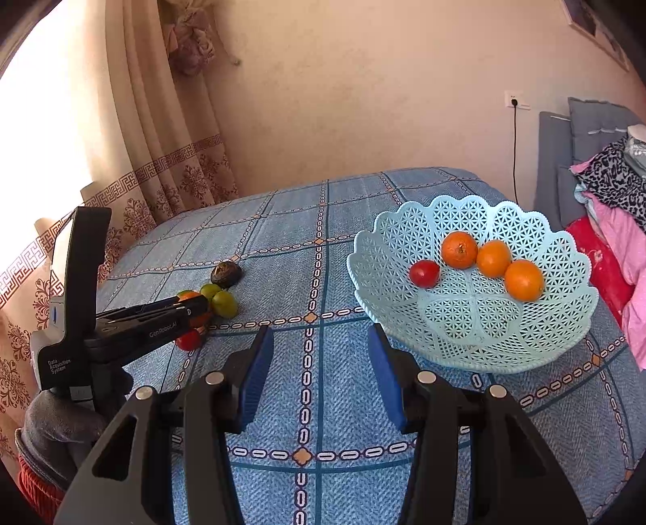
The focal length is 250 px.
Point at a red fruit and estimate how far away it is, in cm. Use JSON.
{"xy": [424, 274], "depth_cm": 20.8}
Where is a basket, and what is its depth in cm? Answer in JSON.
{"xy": [404, 242], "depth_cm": 24.7}
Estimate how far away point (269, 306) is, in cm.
25.6
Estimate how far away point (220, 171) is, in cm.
106.9
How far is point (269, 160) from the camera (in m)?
1.117
